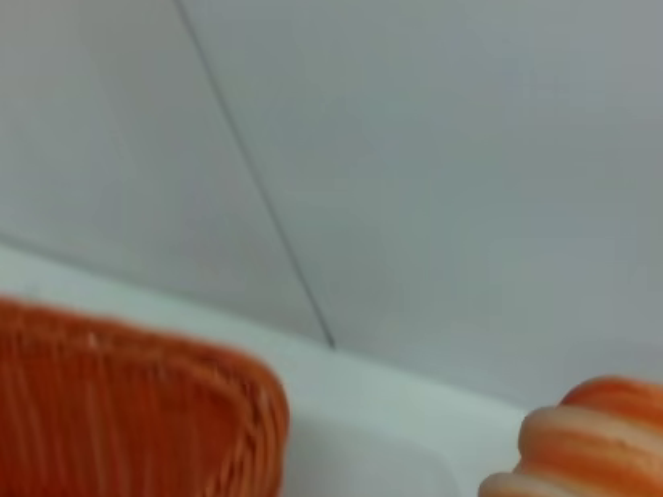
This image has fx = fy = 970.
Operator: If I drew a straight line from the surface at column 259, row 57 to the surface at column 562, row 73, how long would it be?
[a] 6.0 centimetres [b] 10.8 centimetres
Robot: b
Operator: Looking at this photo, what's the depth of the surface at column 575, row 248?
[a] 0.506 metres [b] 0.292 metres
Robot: b
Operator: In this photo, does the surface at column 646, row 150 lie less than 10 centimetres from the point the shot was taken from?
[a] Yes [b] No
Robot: b
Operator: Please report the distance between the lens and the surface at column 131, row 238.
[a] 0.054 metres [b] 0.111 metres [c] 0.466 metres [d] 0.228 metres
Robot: c
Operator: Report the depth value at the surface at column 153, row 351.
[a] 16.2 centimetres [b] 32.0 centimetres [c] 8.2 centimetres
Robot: b
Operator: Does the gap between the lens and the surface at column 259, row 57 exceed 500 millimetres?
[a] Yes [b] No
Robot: b
